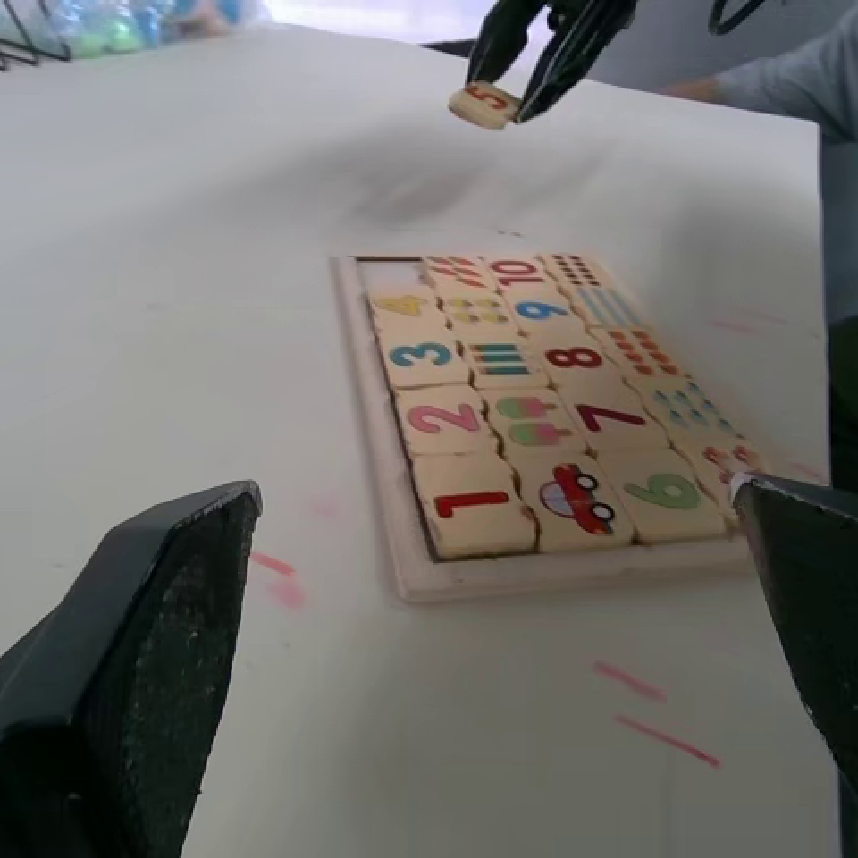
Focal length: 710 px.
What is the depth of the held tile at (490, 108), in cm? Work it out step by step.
True size: about 3.0 cm
Opposite edges: (457, 92), (513, 120)
Size in pixels = sqrt((513 - 457)^2 + (120 - 92)^2) = 63 px
Depth = focal length * true size / size in pixels = 710 * 3.0 / 63 = 33.8 cm
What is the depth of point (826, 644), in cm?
8.0
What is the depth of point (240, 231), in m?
0.33
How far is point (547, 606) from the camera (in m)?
0.17
